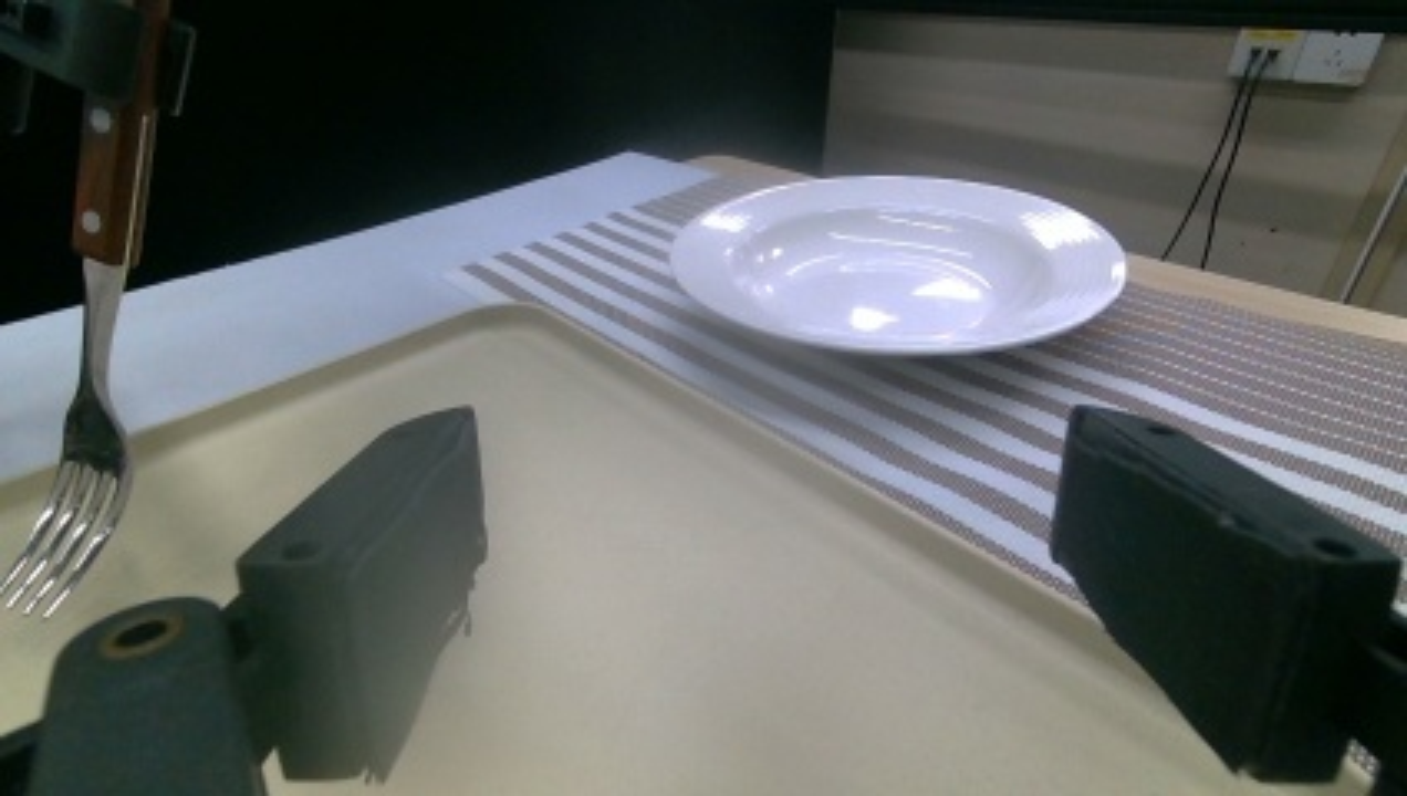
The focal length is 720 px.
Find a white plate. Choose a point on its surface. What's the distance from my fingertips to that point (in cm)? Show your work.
Where the fingertips would meet: pixel (759, 439), depth ~ 11.2 cm
White plate: pixel (867, 263), depth ~ 40.2 cm
Ahead = object depth - fingertip depth = 40.2 - 11.2 = 29.0 cm
Right of the fingertips ~ 8.3 cm
Down from the fingertips ~ -8.1 cm
Straight-line distance = sqrt(ahead**2 + right**2 + down**2) = sqrt(29.0**2 + 8.3**2 + (-8.1)**2) = 31.2 cm
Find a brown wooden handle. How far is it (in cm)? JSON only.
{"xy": [121, 124], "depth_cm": 17.7}
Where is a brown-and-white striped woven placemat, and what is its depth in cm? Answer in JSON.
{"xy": [940, 426], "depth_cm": 28.4}
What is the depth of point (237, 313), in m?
0.409
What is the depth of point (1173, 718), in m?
0.174
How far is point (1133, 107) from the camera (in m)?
1.257
